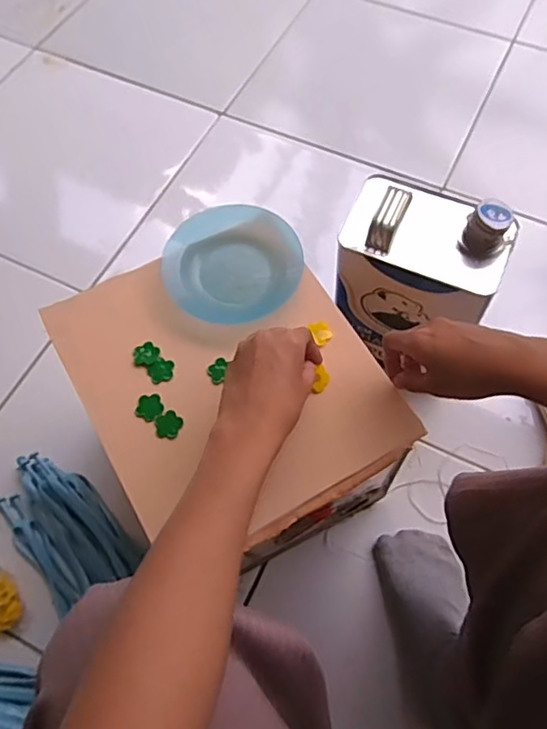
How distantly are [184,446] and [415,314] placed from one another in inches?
11.27

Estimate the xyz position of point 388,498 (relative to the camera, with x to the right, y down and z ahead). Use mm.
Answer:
(137, 158, 705)

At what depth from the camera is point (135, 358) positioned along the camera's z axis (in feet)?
1.742

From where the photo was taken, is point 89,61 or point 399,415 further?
point 89,61

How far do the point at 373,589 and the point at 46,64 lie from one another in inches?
38.77

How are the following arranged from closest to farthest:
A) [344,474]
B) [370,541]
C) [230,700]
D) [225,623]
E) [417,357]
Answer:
[225,623]
[230,700]
[417,357]
[344,474]
[370,541]

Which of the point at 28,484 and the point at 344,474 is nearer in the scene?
the point at 344,474

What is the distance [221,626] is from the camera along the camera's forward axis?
1.020 feet

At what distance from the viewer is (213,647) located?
299 millimetres

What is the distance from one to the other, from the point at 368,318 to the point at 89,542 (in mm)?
407

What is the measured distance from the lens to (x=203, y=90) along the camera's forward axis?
117.8cm

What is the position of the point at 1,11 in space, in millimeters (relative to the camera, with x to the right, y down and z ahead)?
(-503, -653, 1074)

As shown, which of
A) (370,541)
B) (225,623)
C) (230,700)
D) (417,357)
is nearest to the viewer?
(225,623)

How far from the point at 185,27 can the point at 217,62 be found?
0.087 meters

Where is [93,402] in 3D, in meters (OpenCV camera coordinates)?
(-0.153, 0.032, 0.514)

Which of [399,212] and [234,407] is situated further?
[399,212]

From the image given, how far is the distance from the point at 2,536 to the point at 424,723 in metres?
0.498

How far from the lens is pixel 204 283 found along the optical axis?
0.553m

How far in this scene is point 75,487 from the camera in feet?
2.325

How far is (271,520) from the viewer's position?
46.6 cm

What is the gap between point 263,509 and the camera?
0.470 m

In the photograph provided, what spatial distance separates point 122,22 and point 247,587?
1.025 meters

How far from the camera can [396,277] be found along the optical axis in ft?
1.896
